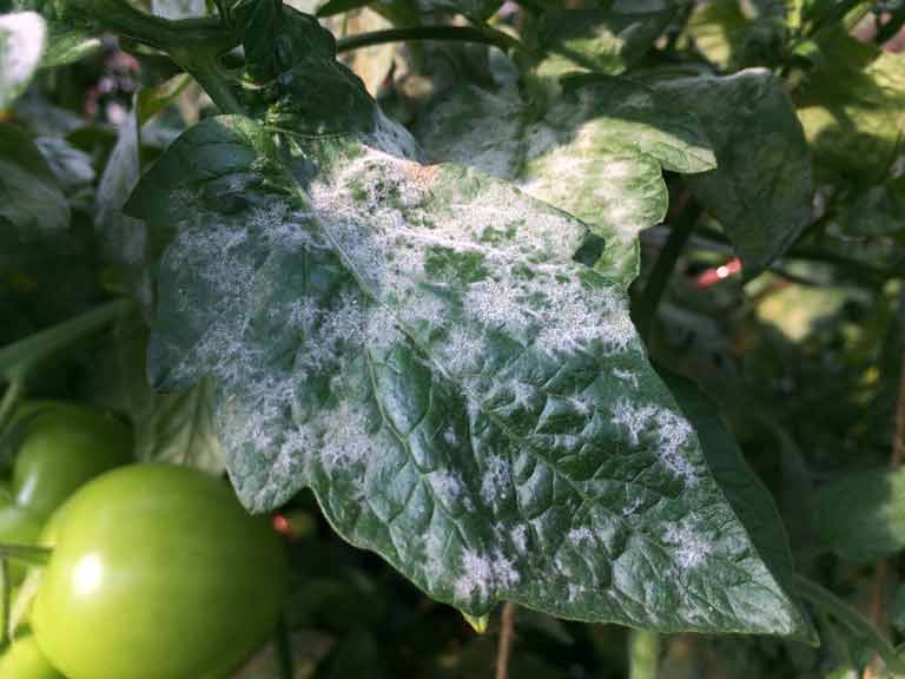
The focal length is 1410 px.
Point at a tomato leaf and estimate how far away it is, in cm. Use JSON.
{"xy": [436, 373], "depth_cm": 25.0}
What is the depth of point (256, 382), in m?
0.25
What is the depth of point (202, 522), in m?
0.31
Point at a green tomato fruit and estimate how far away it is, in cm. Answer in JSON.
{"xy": [66, 453], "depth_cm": 33.4}
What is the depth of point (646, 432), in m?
0.24
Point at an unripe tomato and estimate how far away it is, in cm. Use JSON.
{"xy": [158, 578], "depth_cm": 29.8}
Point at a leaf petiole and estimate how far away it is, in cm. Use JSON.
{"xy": [433, 35], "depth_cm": 31.1}
